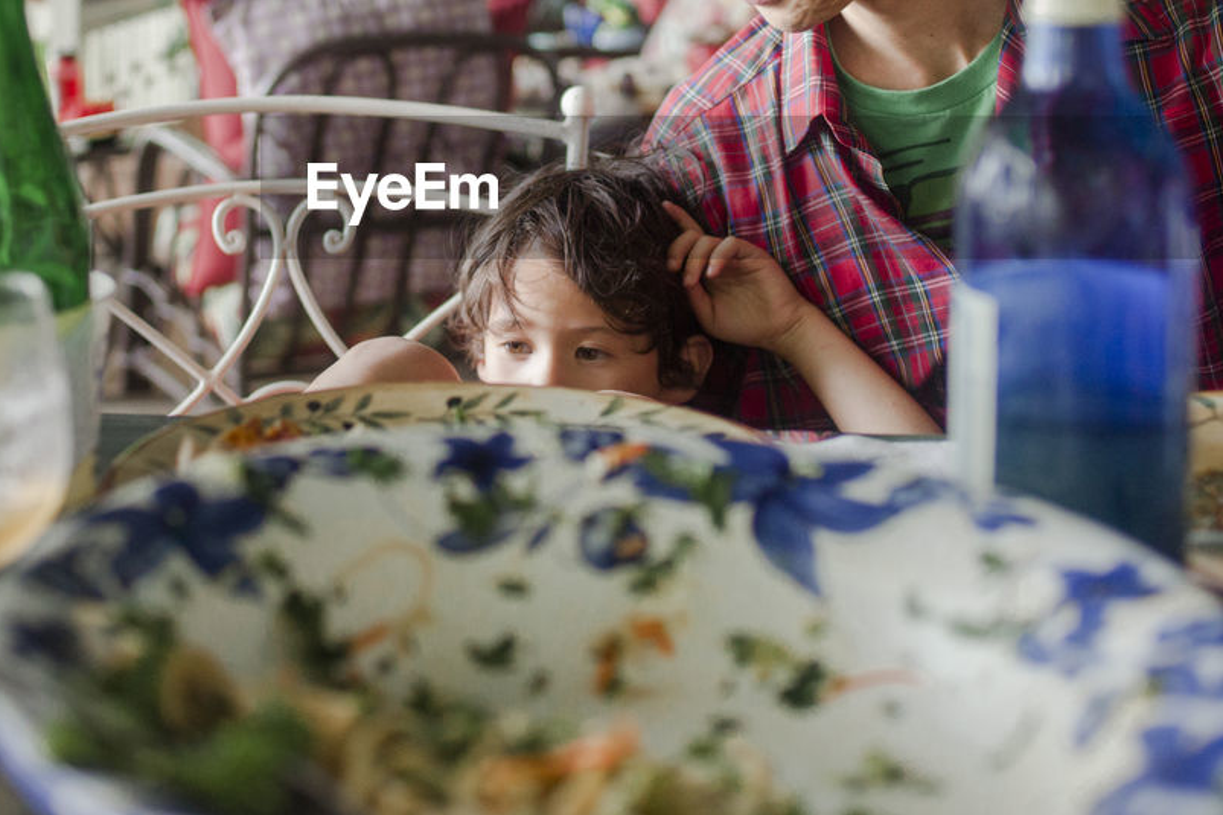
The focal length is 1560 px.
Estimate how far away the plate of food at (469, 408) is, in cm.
76.1
